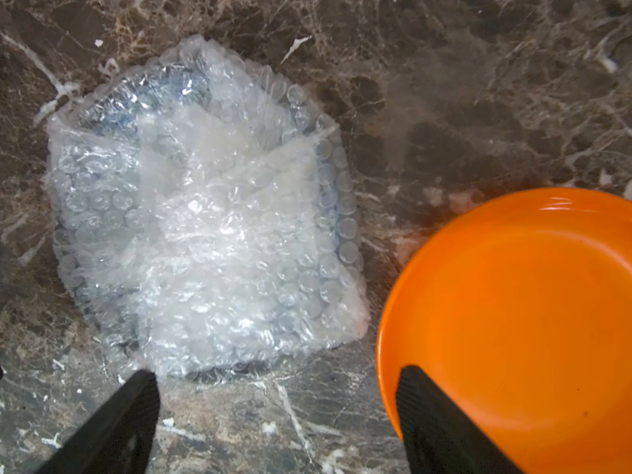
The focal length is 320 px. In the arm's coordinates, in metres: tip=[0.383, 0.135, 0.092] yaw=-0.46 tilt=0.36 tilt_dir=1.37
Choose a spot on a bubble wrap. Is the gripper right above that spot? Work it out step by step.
Bubble wrap: pixel (206, 210)
Where the gripper would land: (287, 314)
Offset right in the image ≈ -0.036 m
Offset up in the image ≈ 0.041 m
Image right, in the arm's axes = (cos(yaw), sin(yaw)) = (cos(-0.46), sin(-0.46)) = (0.896, -0.444)
Image up, in the arm's axes = (-sin(yaw), cos(yaw)) = (0.444, 0.896)
Move = offset right · image right + offset up · image up = -0.036 · (0.896, -0.444) + 0.041 · (0.444, 0.896) = (-0.014, 0.053) m
Target = tip + move = (0.383, 0.135) + (-0.014, 0.053) = (0.369, 0.188) m
Distance to move = √((-0.014)² + 0.053²) = 0.055 m
Lined up (within 0.02 m)? 0.055 ≥ 0.02, so no
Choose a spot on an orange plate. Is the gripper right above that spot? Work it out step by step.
Orange plate: pixel (556, 307)
Where the gripper would land: (287, 314)
Offset right in the image ≈ 0.133 m
Offset up in the image ≈ -0.005 m (as if seen from straight overhead; perspective puts the point's pixel above the landing spot)
Image right, in the arm's axes = (cos(yaw), sin(yaw)) = (cos(-0.46), sin(-0.46)) = (0.896, -0.444)
Image up, in the arm's axes = (-sin(yaw), cos(yaw)) = (0.444, 0.896)
Move = offset right · image right + offset up · image up = 0.133 · (0.896, -0.444) + (-0.005) · (0.444, 0.896) = (0.117, -0.064) m
Target = tip + move = (0.383, 0.135) + (0.117, -0.064) = (0.500, 0.071) m
Distance to move = √(0.117² + (-0.064)²) = 0.133 m
Lined up (within 0.02 m)? 0.133 ≥ 0.02, so no
